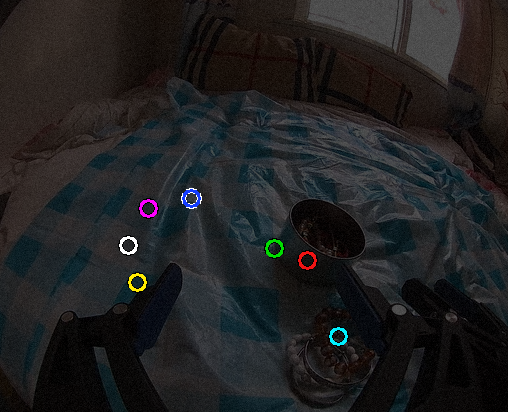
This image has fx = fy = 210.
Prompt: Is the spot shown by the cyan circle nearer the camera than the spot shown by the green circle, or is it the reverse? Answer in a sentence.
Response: The spot shown by the cyan circle is nearer the lens.

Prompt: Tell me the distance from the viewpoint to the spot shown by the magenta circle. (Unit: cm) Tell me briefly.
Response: Around 26.2 cm.

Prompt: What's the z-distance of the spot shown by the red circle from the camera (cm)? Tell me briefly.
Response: Maybe 20.2 cm.

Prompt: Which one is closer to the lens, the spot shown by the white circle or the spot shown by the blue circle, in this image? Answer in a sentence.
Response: The spot shown by the white circle is nearer the lens.

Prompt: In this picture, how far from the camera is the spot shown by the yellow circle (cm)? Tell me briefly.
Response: 18.3 cm from the camera.

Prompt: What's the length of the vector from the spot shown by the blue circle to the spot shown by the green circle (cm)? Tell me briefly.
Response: Around 13.1 cm, point to point.

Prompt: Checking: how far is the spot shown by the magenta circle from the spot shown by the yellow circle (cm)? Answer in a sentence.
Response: I get 11.2 cm.

